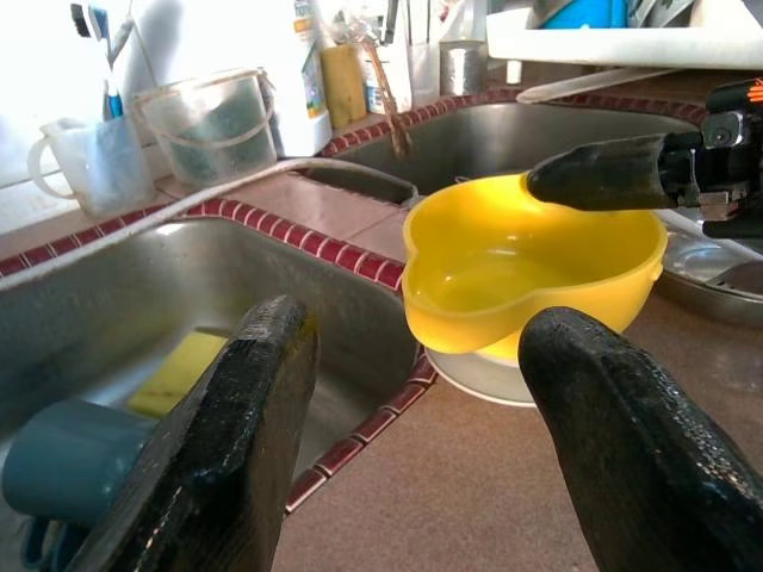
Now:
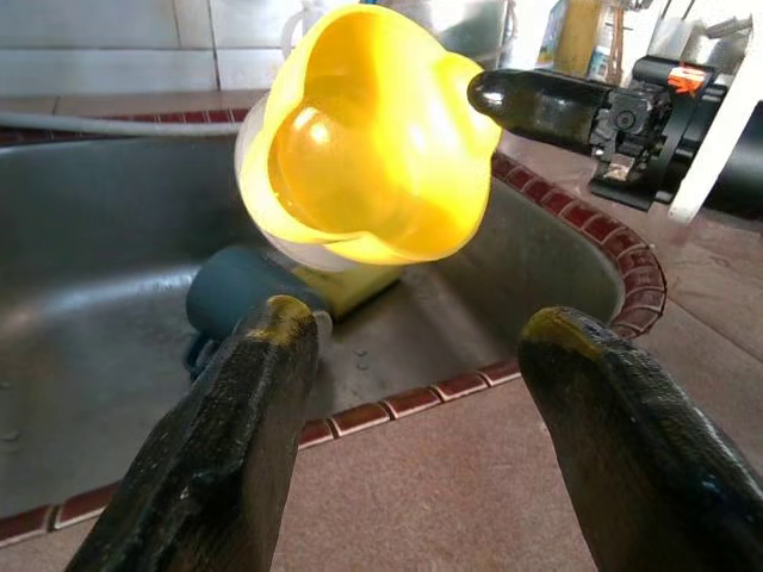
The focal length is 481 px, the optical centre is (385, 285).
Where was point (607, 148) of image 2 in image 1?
moved
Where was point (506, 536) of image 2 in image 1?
out of view
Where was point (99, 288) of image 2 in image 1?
out of view
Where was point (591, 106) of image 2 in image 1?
moved
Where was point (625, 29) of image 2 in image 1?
[382, 62]
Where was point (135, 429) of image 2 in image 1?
out of view
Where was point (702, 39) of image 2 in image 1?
[451, 53]
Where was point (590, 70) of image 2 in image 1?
[369, 104]
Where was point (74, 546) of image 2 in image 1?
out of view
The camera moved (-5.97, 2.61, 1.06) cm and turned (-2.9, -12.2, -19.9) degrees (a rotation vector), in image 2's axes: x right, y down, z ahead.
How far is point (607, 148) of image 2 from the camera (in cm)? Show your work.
In image 1: it moved, so can't triangulate
Depth by eye: about 17.7 cm
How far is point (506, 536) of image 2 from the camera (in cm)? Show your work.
In image 1: out of view, so can't triangulate
Depth by eye: about 13.1 cm
